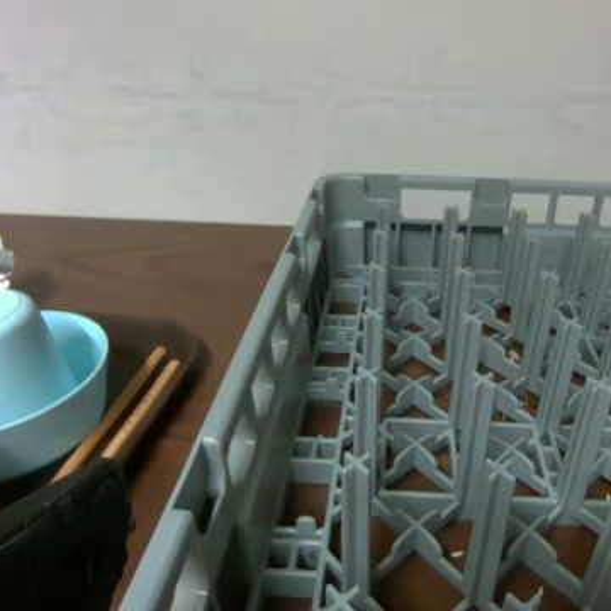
the small light-blue bowl at [4, 452] left-right relation to gripper: left
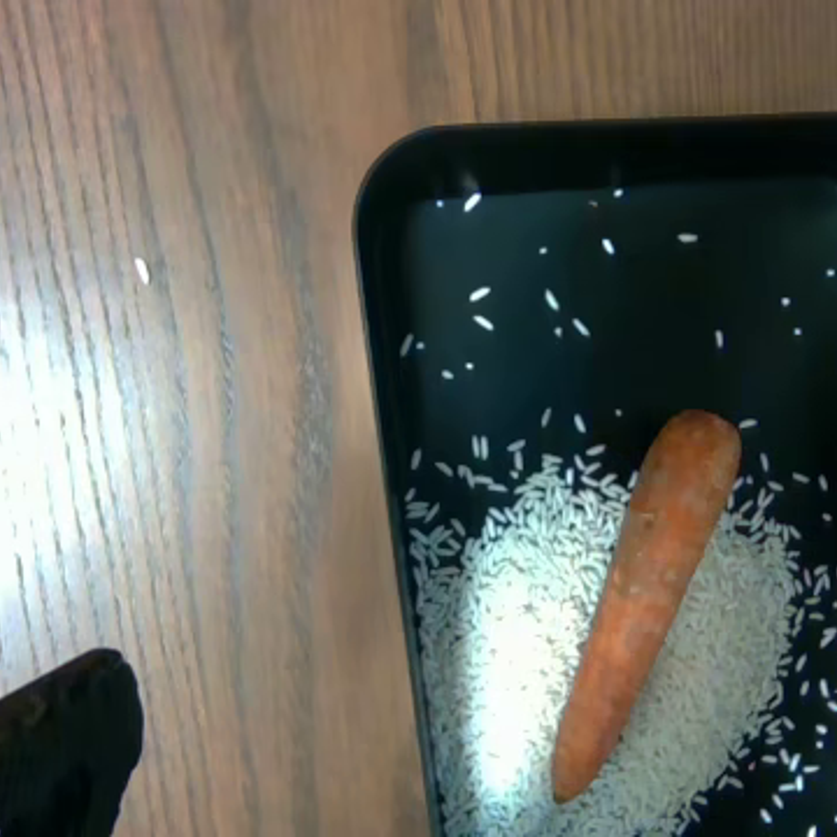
the black tray at [824, 201] left-right relation to gripper: right
